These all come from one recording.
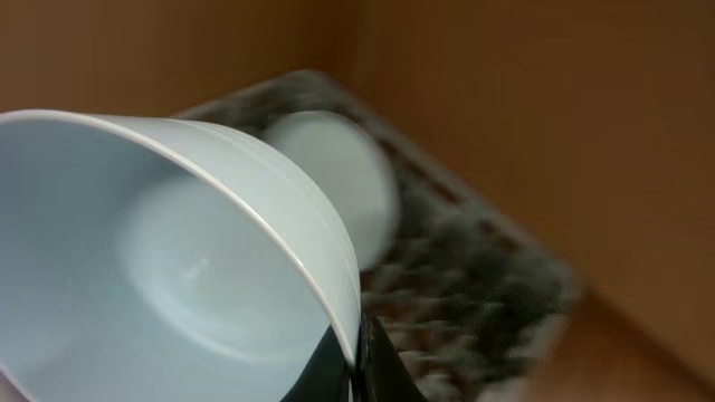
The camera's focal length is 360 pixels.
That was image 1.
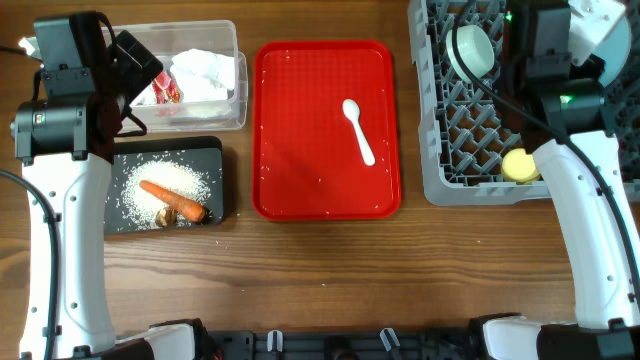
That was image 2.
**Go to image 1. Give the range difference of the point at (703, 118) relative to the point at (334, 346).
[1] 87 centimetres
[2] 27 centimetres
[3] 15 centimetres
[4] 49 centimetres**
2

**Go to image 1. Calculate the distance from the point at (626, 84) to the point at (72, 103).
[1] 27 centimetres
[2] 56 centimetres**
2

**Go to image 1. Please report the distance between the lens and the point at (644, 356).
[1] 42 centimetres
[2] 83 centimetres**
1

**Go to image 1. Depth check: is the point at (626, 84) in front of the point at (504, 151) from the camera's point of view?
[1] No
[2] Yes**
2

